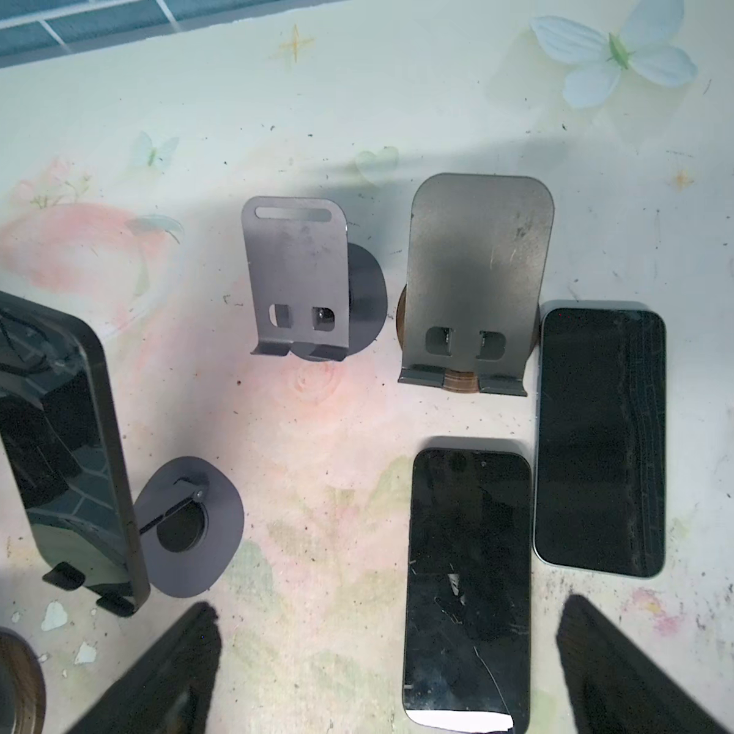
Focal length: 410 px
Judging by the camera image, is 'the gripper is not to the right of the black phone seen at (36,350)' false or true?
false

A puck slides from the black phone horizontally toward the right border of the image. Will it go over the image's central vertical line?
yes

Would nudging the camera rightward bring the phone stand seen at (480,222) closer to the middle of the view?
yes

